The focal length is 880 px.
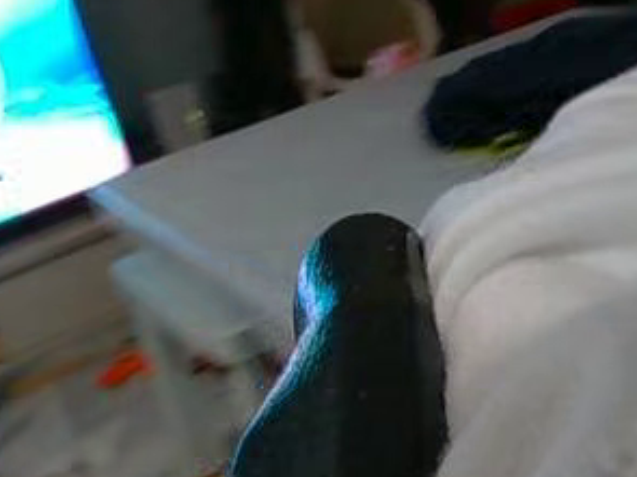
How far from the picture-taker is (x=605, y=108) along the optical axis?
10.3 centimetres

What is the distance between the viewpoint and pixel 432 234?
0.310 feet

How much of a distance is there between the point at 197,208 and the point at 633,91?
0.759 m

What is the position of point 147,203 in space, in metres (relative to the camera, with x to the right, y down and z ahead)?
(-0.172, -0.036, 0.896)

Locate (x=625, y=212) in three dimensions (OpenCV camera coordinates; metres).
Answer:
(0.028, -0.002, 0.078)

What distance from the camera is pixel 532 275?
0.252 feet

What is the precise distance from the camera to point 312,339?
0.079m

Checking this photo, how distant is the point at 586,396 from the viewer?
0.222 feet

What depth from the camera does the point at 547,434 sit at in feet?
0.222

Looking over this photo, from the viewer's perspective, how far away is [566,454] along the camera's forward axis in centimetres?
6.4

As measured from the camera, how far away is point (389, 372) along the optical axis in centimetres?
7.0

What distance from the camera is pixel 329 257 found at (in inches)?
3.67

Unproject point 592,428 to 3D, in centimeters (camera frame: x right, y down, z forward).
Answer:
(2.0, 1.4, 6.4)
